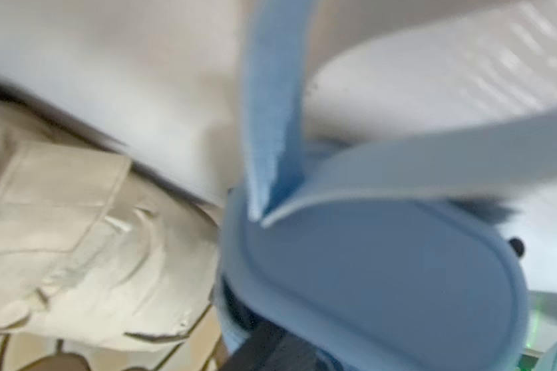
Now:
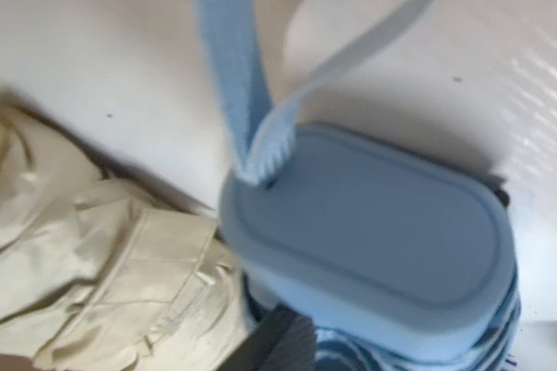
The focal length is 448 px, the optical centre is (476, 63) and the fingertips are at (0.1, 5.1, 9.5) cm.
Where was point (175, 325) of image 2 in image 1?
[78, 276]
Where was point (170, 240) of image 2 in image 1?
[63, 180]
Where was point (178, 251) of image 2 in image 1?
[75, 193]
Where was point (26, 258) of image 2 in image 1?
out of view
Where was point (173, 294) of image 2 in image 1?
[72, 242]
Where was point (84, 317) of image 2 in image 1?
out of view
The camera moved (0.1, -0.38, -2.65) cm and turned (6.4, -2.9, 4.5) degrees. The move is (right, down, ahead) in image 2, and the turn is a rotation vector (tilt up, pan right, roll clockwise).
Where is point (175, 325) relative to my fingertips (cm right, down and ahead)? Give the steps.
Match in image 1: (78, 276)
Lens distortion: small
Corrected for the turn = (78, 276) rotated by (-6.4, 2.9, -4.5) degrees = (113, 361)
Parallax in x = 113 − 175 = -62 px
Pixels from centre = 113 − 476 = -363 px
Depth = (focal length × move right − pixels from centre × move ahead) ÷ parallax = (448 × 0.1 − (-363) × (-2.65)) ÷ (-62) = (44.8 − 961.95) ÷ (-62) = -917.15 ÷ (-62) = 14.8 cm
Right of the camera ≈ -10.0 cm
Down from the camera ≈ 8.1 cm
Offset = (right, down, depth) − fingertips = (-10.0, 8.1, 14.8) − (0.1, 5.1, 9.5) = (-10.1, 3.0, 5.3) cm
Is that point where the fingertips would close? no
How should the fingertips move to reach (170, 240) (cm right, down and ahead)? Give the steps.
Match in image 1: (63, 180)
Lens distortion: small
Corrected for the turn = (63, 180) rotated by (-6.4, 2.9, -4.5) degrees = (100, 260)
Parallax in x = 100 − 170 = -70 px
Pixels from centre = 100 − 476 = -376 px
Depth = (focal length × move right − pixels from centre × move ahead) ÷ parallax = (448 × 0.1 − (-376) × (-2.65)) ÷ (-70) = (44.8 − 996.4) ÷ (-70) = -951.6 ÷ (-70) = 13.6 cm
Right of the camera ≈ -9.4 cm
Down from the camera ≈ 5.0 cm
Offset = (right, down, depth) − fingertips = (-9.4, 5.0, 13.6) − (0.1, 5.1, 9.5) = (-9.5, -0.1, 4.1) cm
Is that point where the fingertips would close? no
